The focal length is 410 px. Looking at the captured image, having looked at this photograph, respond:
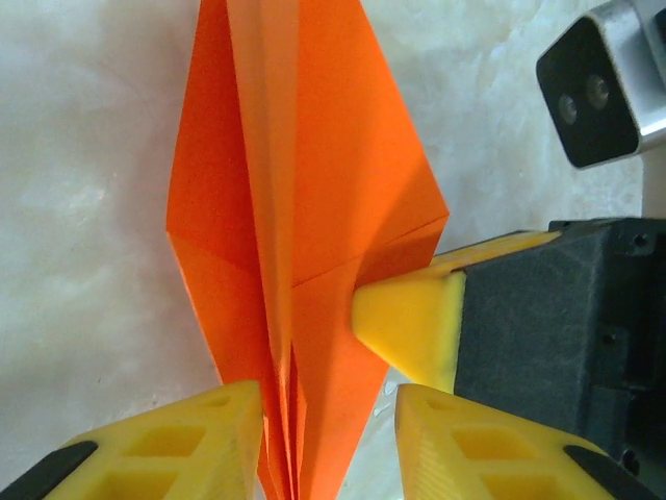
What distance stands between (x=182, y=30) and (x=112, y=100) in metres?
0.029

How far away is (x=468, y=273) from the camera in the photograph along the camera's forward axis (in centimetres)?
10.0

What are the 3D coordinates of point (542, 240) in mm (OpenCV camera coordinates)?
(61, -4, 114)

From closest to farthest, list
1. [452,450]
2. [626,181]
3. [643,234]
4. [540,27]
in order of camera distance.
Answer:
[452,450] → [643,234] → [540,27] → [626,181]

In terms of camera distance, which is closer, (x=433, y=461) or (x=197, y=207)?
(x=433, y=461)

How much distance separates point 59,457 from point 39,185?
0.214ft

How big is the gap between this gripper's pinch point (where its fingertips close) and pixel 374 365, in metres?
0.040

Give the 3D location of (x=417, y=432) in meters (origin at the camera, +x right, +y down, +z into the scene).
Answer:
(0.017, 0.033, 0.074)

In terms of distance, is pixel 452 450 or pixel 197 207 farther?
pixel 197 207

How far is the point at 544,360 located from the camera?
99 mm

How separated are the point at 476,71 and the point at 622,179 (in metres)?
0.252

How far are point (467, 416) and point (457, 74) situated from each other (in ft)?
0.561

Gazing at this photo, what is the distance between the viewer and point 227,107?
0.117 m

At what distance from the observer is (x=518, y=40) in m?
0.228

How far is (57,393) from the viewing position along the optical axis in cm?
10.3

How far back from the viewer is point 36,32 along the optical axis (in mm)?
93

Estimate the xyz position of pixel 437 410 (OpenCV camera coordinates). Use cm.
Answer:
(2.1, 3.0, 7.7)

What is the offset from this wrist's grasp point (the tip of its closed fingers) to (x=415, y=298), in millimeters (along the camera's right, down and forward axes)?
(23, -23, 13)

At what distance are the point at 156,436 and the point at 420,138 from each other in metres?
0.156

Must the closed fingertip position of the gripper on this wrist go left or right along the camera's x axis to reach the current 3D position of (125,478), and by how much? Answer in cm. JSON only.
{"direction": "left", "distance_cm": 3.0}

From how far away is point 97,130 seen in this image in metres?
0.103

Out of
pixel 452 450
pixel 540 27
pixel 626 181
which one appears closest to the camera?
pixel 452 450

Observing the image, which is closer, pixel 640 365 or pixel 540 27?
pixel 640 365

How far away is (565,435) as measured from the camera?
0.219ft

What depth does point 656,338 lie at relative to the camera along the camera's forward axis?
99mm

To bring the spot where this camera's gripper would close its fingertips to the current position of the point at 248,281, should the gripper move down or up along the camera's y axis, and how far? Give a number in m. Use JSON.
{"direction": "up", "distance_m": 0.026}

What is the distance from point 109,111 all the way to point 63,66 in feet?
0.044
